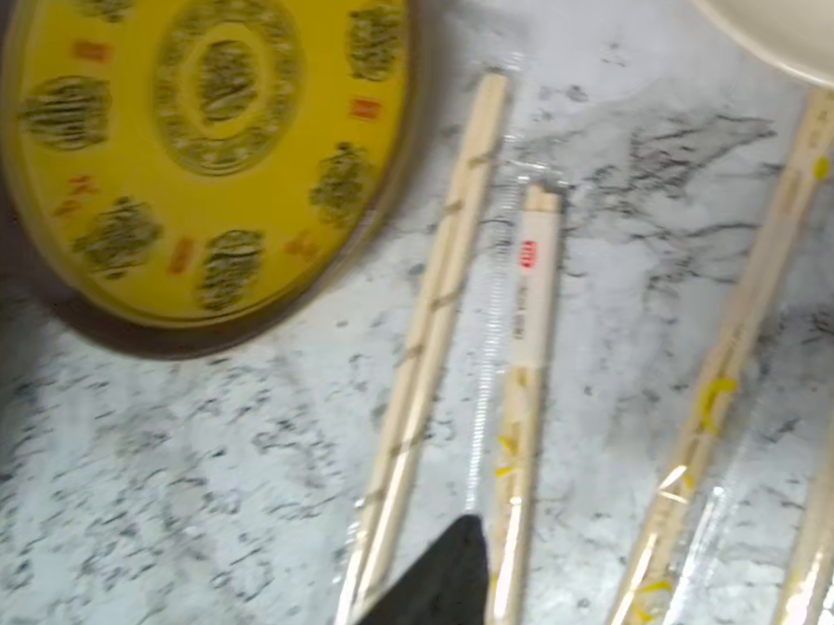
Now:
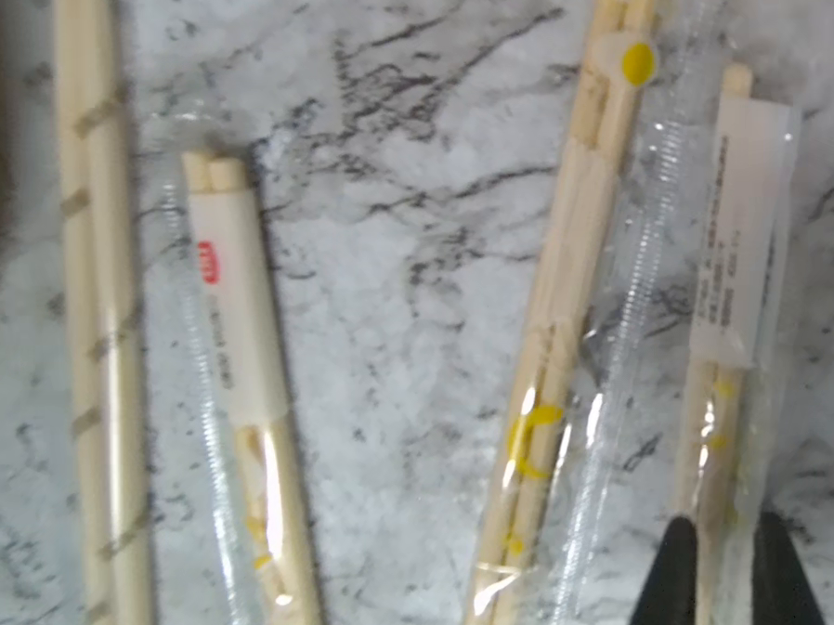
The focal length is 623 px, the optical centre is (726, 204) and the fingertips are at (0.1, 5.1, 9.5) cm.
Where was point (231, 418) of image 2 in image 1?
[510, 362]
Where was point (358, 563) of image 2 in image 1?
[563, 490]
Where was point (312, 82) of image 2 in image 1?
[613, 155]
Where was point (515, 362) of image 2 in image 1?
[707, 351]
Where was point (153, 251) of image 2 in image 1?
[484, 246]
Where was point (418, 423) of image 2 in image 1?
[630, 387]
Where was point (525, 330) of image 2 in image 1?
[718, 329]
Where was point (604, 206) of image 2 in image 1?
[787, 254]
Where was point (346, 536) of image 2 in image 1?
[560, 467]
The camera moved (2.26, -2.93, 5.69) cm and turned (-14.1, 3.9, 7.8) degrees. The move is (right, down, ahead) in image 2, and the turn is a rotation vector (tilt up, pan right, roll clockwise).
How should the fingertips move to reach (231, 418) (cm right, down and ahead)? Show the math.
In image 1: (510, 362)
Lens distortion: small
Without the rotation = (510, 362) rotated by (14.1, -3.9, -7.8) degrees = (483, 238)
Shift in x = 483 - 231 = 252 px
Pixels from centre = 483 - 726 = -243 px
Depth = (focal length × move right - pixels from centre × move ahead) / shift = (623 × 2.26 - (-243) × 5.69) / 252 = (1407.98 - (-1382.67)) / 252 = 2790.65 / 252 = 11.1 cm
Right of the camera ≈ -8.8 cm
Down from the camera ≈ 3.6 cm
From the fingertips = (right, down, depth) - fingertips = (-8.8, 3.6, 11.1) - (0.1, 5.1, 9.5) = (-8.9, -1.5, 1.6) cm
Between the fingers? no
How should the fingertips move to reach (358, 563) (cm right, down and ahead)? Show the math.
In image 1: (563, 490)
Lens distortion: small
Without the rotation = (563, 490) rotated by (14.1, -3.9, -7.8) degrees = (560, 344)
Shift in y = 344 - 563 = -219 px
Pixels from centre = 344 - 204 = 140 px
Depth = (focal length × move down - pixels from centre × move ahead) / shift = (623 × (-2.93) - 140 × 5.69) / (-219) = (-1825.39 - 796.6) / (-219) = -2621.99 / (-219) = 12.0 cm
Right of the camera ≈ -7.1 cm
Down from the camera ≈ 6.5 cm
From the fingertips = (right, down, depth) - fingertips = (-7.1, 6.5, 12.0) - (0.1, 5.1, 9.5) = (-7.2, 1.4, 2.5) cm
Between the fingers? no
